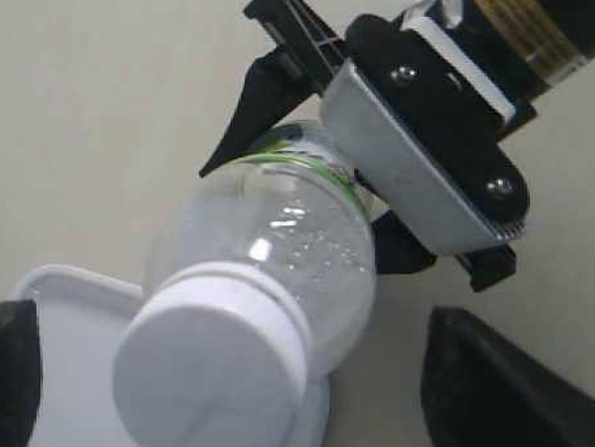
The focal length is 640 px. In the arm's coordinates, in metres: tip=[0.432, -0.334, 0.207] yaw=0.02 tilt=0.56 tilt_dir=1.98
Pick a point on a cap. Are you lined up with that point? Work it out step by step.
Cap: at (210, 386)
Going straight down, the gripper lands at: (247, 349)
Offset right in the image ≈ -0.008 m
Offset up in the image ≈ -0.007 m
Image right, in the arm's axes = (cos(yaw), sin(yaw)) = (cos(0.02), sin(0.02)) = (1.000, 0.020)
Image up, in the arm's axes = (-sin(yaw), cos(yaw)) = (-0.020, 1.000)
Move = offset right × image right + offset up × image up = -0.008 × (1.000, 0.020) + (-0.007) × (-0.020, 1.000) = (-0.008, -0.007) m
New position = tip + move = (0.432, -0.334) + (-0.008, -0.007) = (0.424, -0.341) m
Length of the move = √((-0.008)² + (-0.007)²) = 0.011 m
Lined up (within 0.02 m)? 0.011 < 0.02, so yes
